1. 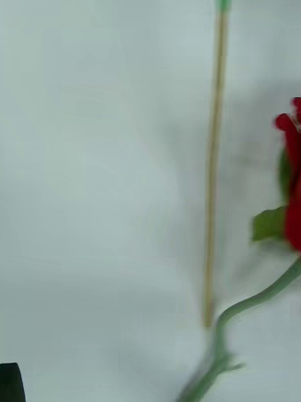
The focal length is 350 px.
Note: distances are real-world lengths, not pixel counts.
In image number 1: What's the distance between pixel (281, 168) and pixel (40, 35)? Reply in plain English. The 3D distance between pixel (281, 168) and pixel (40, 35) comes to 0.123 metres.
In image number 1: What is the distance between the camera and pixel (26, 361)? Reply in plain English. From where the picture was taken, pixel (26, 361) is about 0.196 metres away.
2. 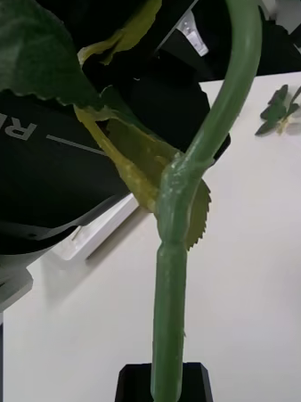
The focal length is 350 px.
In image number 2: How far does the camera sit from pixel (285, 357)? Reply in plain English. In camera coordinates, pixel (285, 357) has a depth of 0.291 metres.
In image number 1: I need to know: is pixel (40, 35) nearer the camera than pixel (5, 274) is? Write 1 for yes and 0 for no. 1
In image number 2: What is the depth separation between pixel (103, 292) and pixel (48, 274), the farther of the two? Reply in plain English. Compared with pixel (103, 292), pixel (48, 274) is farther from the lens by 0.187 metres.
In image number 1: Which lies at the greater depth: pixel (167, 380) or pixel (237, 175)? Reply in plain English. Between pixel (237, 175) and pixel (167, 380), the one that lies farther from the camera is pixel (167, 380).
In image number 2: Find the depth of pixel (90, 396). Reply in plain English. From where the picture was taken, pixel (90, 396) is about 0.409 metres away.
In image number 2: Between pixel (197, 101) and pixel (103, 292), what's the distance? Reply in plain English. Measured point to point, pixel (197, 101) and pixel (103, 292) are 0.462 metres apart.
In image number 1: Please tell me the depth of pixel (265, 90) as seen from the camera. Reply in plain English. The camera sees pixel (265, 90) at a depth of 0.147 metres.
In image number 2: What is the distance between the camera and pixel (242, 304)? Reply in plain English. The depth at pixel (242, 304) is 0.358 metres.
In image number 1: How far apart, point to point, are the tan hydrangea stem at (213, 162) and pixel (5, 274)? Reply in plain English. As the crow flies, the tan hydrangea stem at (213, 162) to pixel (5, 274) is 0.123 metres.
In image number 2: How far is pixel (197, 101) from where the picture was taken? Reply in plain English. Pixel (197, 101) sits 0.128 metres from the camera.
